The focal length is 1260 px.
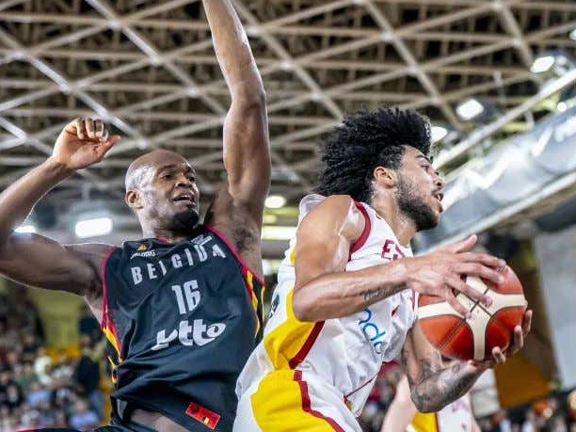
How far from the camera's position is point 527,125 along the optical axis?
22.8m

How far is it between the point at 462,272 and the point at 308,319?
0.58 metres

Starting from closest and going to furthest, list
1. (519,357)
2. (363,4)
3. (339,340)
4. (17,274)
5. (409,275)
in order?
(409,275) → (339,340) → (17,274) → (363,4) → (519,357)

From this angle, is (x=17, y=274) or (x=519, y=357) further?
(x=519, y=357)

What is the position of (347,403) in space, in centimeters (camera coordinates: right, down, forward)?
(19, 61, 406)

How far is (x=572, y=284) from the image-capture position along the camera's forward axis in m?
26.1

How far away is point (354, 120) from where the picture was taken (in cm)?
457

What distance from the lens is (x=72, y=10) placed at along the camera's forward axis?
21.8 meters

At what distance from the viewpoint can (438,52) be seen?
25502mm

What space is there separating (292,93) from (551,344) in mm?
9864

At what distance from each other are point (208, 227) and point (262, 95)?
0.56 metres

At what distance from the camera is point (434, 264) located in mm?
3286

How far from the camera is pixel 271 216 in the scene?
105 feet

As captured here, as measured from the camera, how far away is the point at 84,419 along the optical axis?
22.3 m

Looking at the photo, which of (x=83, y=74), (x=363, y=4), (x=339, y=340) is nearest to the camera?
(x=339, y=340)

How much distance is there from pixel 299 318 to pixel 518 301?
0.83 m

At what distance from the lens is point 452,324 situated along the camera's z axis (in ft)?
14.3

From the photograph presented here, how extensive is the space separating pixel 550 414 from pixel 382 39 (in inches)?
278

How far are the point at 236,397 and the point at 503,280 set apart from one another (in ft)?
4.50

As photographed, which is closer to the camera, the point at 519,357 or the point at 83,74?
the point at 83,74

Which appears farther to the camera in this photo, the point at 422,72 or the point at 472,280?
the point at 422,72

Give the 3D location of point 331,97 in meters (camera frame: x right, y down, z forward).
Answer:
(0.86, -2.31, 24.54)

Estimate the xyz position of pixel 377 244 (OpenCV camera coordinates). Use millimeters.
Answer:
(283, 89, 3951)
